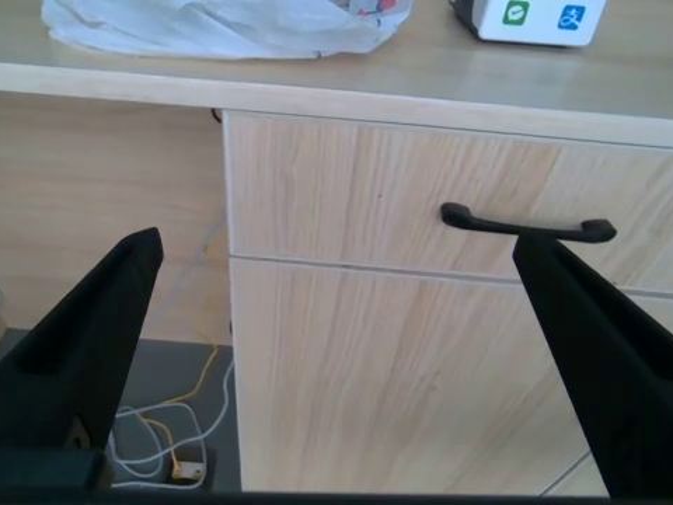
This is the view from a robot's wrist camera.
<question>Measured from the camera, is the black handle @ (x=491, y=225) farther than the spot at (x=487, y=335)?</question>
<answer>nope</answer>
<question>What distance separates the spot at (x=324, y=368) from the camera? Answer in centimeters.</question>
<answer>52</answer>
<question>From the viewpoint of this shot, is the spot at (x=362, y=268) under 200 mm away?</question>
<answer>nope</answer>
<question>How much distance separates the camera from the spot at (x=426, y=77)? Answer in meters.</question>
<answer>0.33</answer>
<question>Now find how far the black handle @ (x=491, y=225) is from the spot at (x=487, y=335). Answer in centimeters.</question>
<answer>15</answer>
